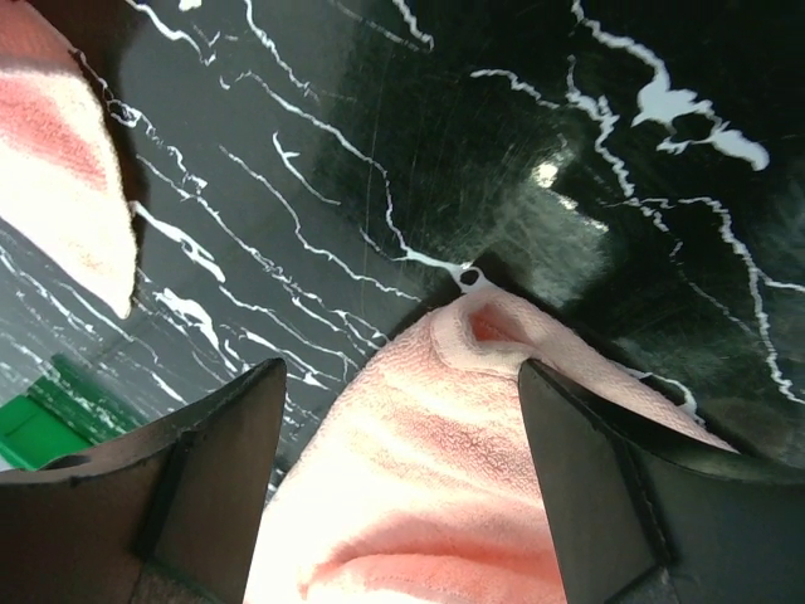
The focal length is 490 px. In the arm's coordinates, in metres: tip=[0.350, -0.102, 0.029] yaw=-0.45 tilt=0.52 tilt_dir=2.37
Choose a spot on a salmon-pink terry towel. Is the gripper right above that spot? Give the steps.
Salmon-pink terry towel: pixel (409, 502)
Going straight down, the gripper lands at: (417, 348)
Gap right in the picture: about 0.000 m
Gap up in the picture: about -0.087 m
Picture right, in the arm's axes = (cos(yaw), sin(yaw)) = (cos(-0.45), sin(-0.45)) = (0.900, -0.435)
Picture up, in the arm's axes = (-sin(yaw), cos(yaw)) = (0.435, 0.900)
Move = gap right * picture right + gap up * picture up = 0.000 * (0.900, -0.435) + (-0.087) * (0.435, 0.900) = (-0.038, -0.078) m
Goal = tip + move = (0.350, -0.102) + (-0.038, -0.078) = (0.312, -0.180) m
Length of the move = sqrt((-0.038)^2 + (-0.078)^2) = 0.087 m
Lined up (within 0.02 m)? 0.087 >= 0.02, so no
